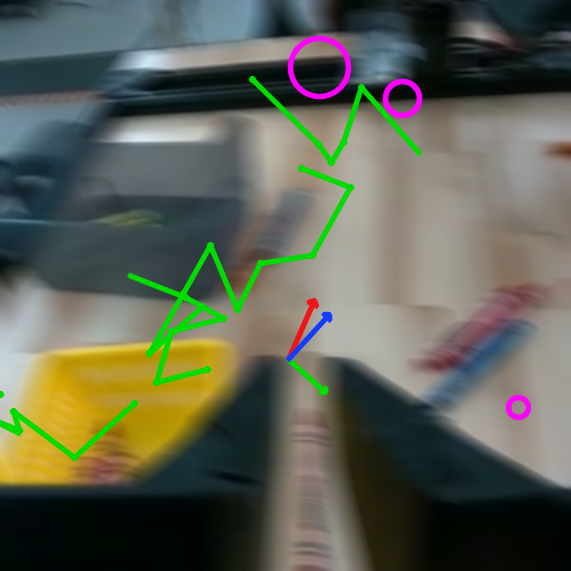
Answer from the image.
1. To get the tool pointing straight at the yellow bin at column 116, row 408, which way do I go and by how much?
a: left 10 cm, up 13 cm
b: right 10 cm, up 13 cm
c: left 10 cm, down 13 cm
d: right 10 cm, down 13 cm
c
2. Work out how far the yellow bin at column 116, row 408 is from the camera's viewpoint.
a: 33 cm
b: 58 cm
a
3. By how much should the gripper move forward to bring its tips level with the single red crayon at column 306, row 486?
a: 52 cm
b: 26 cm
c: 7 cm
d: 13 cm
d
